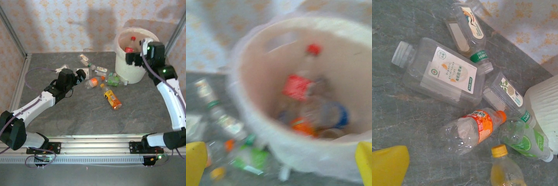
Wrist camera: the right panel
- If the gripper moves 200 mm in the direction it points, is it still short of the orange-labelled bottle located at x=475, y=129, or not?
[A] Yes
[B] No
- B
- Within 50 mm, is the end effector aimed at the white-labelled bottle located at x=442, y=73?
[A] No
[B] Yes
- A
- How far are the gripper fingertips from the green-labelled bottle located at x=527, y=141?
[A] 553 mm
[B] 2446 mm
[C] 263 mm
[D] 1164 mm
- C
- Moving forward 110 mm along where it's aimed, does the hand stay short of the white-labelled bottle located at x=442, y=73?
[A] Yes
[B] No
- A
